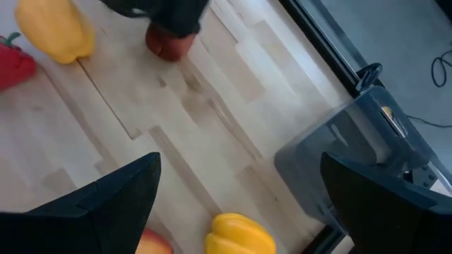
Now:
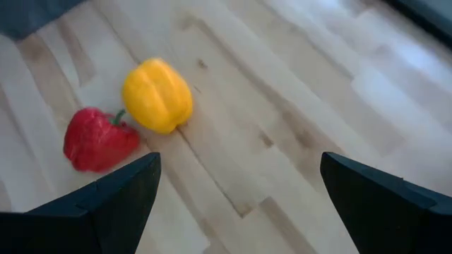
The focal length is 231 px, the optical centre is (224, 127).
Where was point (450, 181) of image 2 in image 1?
[287, 122]
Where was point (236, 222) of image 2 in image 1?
[127, 143]
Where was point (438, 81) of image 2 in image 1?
[294, 54]
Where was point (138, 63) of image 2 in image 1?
out of view
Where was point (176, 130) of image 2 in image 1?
[77, 62]
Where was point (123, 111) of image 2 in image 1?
[17, 34]
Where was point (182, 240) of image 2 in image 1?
[76, 157]
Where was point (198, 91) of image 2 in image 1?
[103, 31]
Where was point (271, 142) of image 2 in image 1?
[165, 84]
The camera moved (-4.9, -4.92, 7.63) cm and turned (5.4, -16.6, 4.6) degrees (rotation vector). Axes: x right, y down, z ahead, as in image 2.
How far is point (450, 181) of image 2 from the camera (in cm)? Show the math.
Match in image 1: (287, 122)
Lens distortion: small
Corrected for the turn = (287, 122) rotated by (-5.4, 16.6, -4.6) degrees = (368, 136)
Disparity in x = 368 - 450 = -82 px
Pixels from centre = 368 - 224 = 144 px
Depth = (focal length * move right - pixels from centre * move ahead) / disparity = (231 * (-4.9) - 144 * 7.63) / (-82) = (-1131.9 - 1098.72) / (-82) = -2230.62 / (-82) = 27.2 cm
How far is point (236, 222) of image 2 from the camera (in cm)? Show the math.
Match in image 1: (127, 143)
Lens distortion: small
Corrected for the turn = (127, 143) rotated by (-5.4, 16.6, -4.6) degrees = (201, 168)
Disparity in y = 168 - 222 = -54 px
Pixels from centre = 168 - 127 = 41 px
Depth = (focal length * move down - pixels from centre * move ahead) / disparity = (231 * (-4.92) - 41 * 7.63) / (-54) = (-1136.52 - 312.83) / (-54) = -1449.35 / (-54) = 26.8 cm
